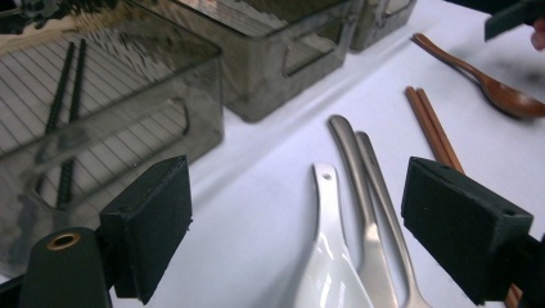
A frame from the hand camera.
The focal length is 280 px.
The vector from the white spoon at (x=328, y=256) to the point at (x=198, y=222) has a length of 8.1 centimetres.
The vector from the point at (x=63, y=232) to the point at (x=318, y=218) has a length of 13.4 centimetres.
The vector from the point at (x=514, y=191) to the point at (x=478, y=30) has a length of 30.9 centimetres.
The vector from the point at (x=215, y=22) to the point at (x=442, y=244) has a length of 18.4 centimetres.
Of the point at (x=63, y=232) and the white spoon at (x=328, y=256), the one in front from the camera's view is the point at (x=63, y=232).
